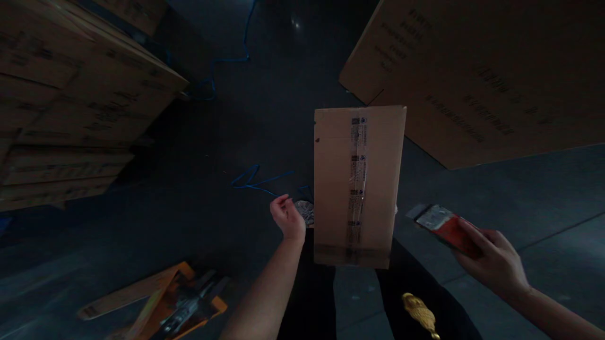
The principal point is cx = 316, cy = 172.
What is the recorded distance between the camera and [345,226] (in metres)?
0.447

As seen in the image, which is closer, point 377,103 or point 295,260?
point 295,260

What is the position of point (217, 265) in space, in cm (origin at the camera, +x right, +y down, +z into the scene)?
(-75.8, 94.7, 112.6)

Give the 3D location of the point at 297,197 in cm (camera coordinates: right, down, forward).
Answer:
(-11.9, 20.8, 93.9)

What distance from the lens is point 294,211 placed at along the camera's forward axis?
0.372 meters

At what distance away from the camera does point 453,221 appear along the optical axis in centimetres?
28.8

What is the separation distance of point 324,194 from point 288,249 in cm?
20.1

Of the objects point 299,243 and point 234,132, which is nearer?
point 299,243

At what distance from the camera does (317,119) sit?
406 mm

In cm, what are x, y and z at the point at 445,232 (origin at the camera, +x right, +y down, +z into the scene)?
(25.3, 15.6, 28.7)

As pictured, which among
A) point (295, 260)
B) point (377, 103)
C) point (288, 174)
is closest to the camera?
point (295, 260)

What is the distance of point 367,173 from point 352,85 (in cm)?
67.3

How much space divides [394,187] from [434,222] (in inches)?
5.64

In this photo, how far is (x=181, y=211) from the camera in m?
1.192

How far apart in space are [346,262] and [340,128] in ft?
1.785

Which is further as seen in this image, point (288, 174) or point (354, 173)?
point (288, 174)

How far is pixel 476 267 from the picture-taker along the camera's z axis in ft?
0.886

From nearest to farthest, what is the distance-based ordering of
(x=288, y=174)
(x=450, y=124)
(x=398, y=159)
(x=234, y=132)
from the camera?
(x=398, y=159) < (x=450, y=124) < (x=288, y=174) < (x=234, y=132)

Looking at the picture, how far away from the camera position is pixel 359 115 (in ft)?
1.266

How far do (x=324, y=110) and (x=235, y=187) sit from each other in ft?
3.060

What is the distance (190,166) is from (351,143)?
4.352 feet

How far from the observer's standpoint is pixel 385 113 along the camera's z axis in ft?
1.254

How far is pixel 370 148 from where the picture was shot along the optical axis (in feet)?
1.308
